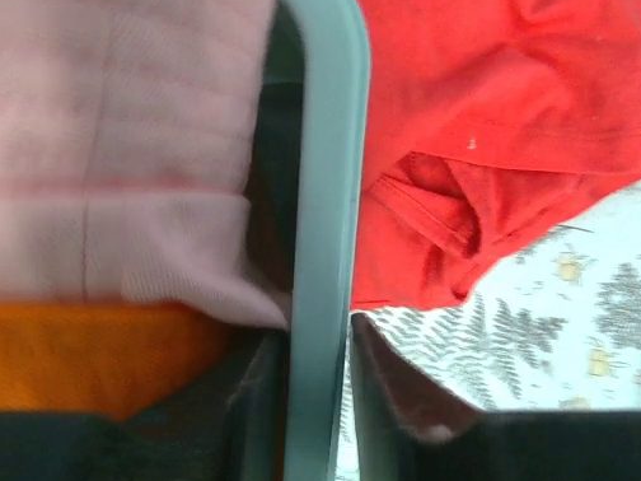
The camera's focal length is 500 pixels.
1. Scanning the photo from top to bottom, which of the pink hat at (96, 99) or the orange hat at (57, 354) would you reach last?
The orange hat
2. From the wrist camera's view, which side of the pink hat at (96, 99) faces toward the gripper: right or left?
Right
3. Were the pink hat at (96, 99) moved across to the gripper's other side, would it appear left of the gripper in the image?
No
